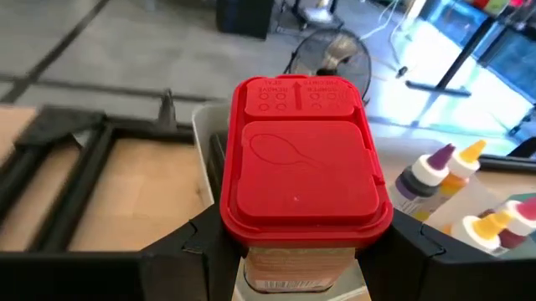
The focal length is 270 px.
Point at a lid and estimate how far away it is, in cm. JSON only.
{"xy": [304, 200], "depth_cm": 7.1}
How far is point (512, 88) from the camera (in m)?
3.061
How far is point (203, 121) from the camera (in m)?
0.244
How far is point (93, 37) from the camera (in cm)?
200.0
